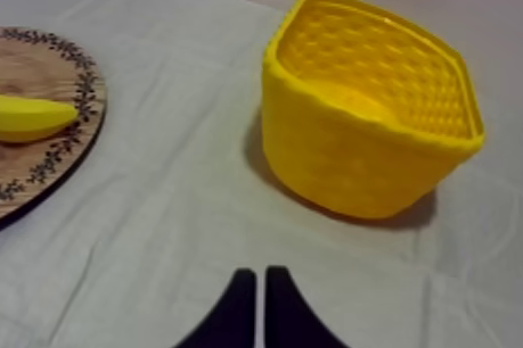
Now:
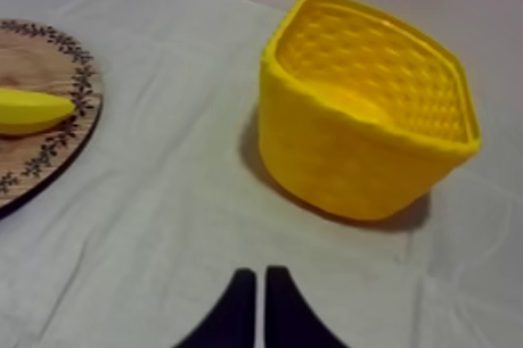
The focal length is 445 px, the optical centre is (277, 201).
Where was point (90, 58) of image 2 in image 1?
[92, 64]
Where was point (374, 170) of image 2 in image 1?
[379, 168]
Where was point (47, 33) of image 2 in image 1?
[48, 40]
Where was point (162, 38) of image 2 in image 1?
[164, 41]
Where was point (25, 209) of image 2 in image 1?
[31, 216]
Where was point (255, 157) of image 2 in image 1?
[260, 158]
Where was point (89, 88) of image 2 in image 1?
[92, 93]
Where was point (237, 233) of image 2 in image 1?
[244, 235]
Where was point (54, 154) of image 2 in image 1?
[58, 160]
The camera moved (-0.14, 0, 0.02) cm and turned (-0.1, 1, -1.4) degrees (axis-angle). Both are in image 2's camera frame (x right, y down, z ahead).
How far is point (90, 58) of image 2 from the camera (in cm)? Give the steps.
In image 1: (92, 64)
Lens distortion: too large to triangulate
Depth: about 39.6 cm
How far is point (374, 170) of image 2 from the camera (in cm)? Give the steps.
In image 1: (379, 168)
Lens distortion: small
With the camera's turn undone = (379, 168) rotated by (0.1, -1, 1.4) degrees = (372, 170)
Parallax in x = 372 - 374 = -2 px, too small to triangulate
Depth: about 31.1 cm
